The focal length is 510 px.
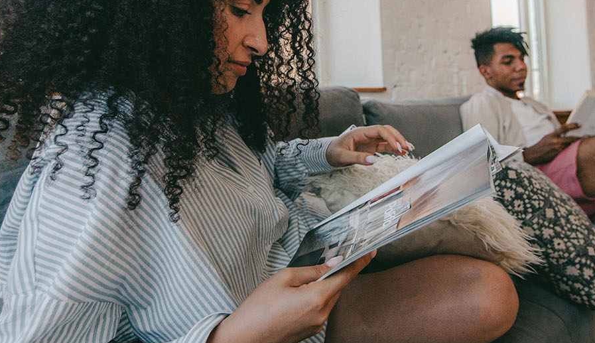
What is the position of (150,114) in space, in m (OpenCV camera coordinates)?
(-0.18, -0.07, 0.67)

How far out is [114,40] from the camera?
0.66 meters

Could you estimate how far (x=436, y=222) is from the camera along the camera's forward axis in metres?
0.88

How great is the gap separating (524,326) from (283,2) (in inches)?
29.3

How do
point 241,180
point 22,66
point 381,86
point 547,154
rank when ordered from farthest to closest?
point 381,86, point 547,154, point 241,180, point 22,66

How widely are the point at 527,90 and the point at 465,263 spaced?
4.20m

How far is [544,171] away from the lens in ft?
5.87

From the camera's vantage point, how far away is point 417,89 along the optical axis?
2.92 m

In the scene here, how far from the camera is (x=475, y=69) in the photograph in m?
3.37

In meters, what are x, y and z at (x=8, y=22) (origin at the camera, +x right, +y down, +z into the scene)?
(-0.37, -0.19, 0.69)

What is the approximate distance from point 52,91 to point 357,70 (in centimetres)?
225

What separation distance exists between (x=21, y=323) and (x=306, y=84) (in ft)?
3.22

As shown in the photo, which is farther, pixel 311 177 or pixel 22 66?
pixel 311 177

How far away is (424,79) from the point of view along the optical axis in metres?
2.96

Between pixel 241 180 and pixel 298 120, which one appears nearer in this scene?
pixel 241 180

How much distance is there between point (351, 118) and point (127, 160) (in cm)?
113

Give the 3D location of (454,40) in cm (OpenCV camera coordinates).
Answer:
(101, -85, 317)

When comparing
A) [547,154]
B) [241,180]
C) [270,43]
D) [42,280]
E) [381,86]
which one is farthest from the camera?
[381,86]

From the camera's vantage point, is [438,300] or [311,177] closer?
[438,300]

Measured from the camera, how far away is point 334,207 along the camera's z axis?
103 centimetres

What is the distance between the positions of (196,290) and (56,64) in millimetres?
331

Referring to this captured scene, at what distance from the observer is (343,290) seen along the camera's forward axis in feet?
2.89

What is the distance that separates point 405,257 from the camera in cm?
93
